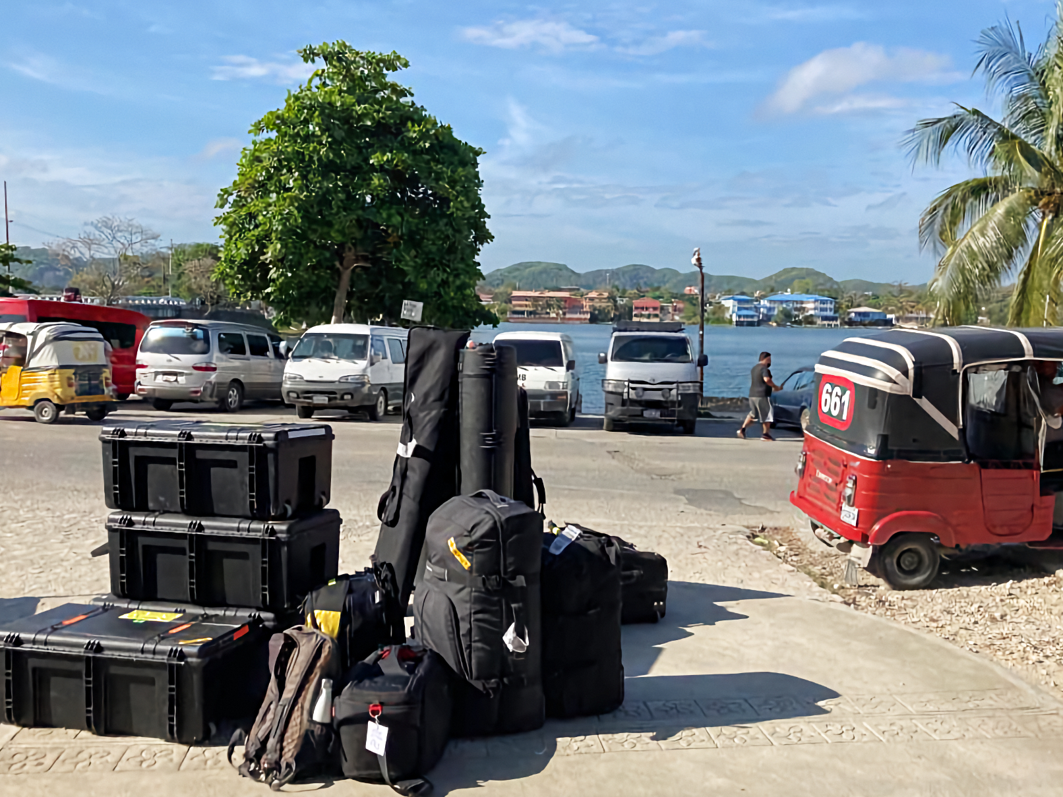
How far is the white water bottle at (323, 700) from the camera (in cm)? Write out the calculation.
Edge pixels: (329, 678), (321, 723)
True size ≈ 18.5 cm
Apparent size = √((329 - 321)² + (723 - 678)²) = 46 px
Focal length ≈ 970 px
Distance = focal length × true size / apparent size = 970 × 18.5 / 46 = 390.1 cm
